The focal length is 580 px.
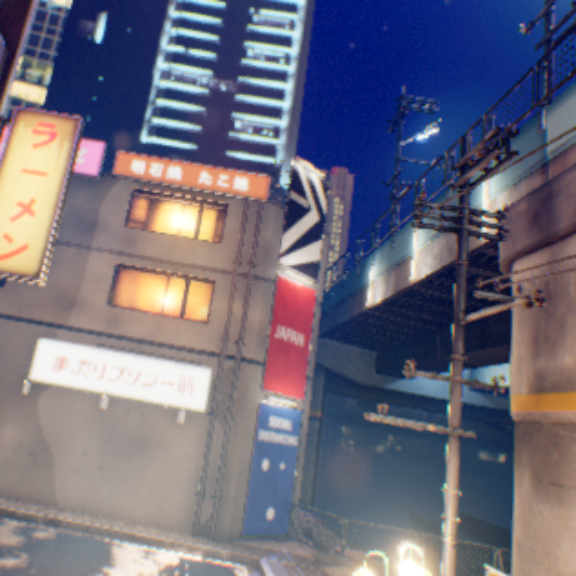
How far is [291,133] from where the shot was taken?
53616mm

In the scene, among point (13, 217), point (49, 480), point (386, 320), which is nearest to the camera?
point (13, 217)

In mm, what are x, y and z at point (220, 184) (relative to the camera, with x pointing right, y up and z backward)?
(-2641, 3983, -21730)

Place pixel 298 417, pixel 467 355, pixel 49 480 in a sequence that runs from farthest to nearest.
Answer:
1. pixel 467 355
2. pixel 298 417
3. pixel 49 480

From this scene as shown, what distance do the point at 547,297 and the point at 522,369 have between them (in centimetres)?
155

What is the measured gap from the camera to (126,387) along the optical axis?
64.1ft

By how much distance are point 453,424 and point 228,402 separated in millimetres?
10206

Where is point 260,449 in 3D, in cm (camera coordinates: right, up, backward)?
(-112, -552, -2088)

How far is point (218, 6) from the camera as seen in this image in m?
55.1

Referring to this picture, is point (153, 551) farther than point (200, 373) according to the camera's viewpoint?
No

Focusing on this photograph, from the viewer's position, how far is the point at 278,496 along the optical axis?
852 inches

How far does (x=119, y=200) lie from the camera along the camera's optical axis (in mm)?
21027

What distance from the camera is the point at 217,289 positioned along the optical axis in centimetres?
2103

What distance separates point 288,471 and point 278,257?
7.80 metres

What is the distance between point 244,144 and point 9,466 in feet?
129

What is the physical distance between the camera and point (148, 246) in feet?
68.5

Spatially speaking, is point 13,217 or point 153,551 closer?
point 13,217

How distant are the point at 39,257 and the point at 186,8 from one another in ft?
171

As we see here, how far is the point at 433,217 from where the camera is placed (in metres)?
12.3

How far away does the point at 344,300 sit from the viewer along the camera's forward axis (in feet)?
101

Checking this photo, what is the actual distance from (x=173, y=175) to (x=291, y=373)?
28.5ft

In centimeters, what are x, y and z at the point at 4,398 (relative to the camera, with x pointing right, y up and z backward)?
(-973, -379, -1892)

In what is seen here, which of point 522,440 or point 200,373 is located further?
point 200,373
